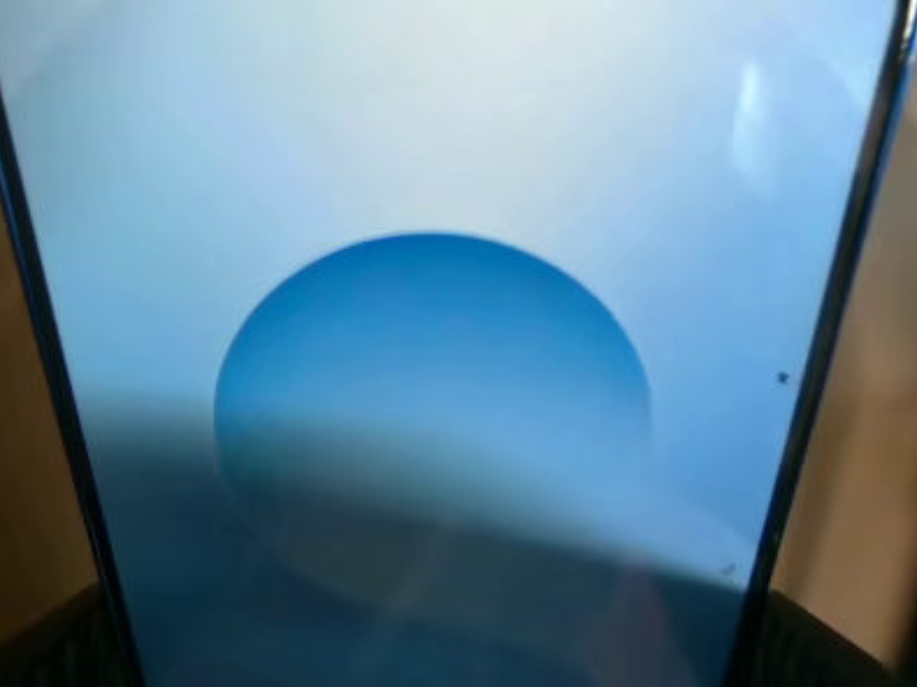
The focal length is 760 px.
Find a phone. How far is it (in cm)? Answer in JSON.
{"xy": [439, 189], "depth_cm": 7.1}
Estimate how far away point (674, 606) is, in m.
0.09
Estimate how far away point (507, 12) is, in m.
0.06
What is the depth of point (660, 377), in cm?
7.9
